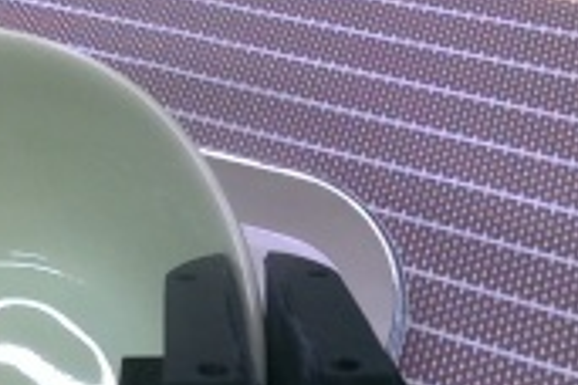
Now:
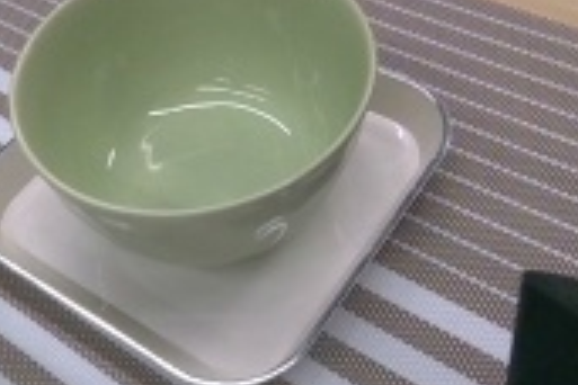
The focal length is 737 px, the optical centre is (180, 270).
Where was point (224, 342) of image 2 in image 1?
out of view
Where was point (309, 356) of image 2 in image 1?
out of view
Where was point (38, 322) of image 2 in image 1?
out of view
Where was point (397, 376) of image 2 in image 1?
out of view
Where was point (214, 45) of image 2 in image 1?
out of view
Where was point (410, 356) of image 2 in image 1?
out of view
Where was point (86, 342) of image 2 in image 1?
out of view
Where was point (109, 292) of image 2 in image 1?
out of view
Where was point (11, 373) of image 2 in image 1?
out of view
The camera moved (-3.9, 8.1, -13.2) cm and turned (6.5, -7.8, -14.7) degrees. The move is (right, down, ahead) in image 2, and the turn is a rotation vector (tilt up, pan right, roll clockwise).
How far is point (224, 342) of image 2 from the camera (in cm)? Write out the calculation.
Match in image 1: out of view, so can't triangulate
Depth by eye ≈ 25.7 cm
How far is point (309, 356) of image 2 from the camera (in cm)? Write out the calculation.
Match in image 1: out of view, so can't triangulate
Depth by eye ≈ 25.3 cm
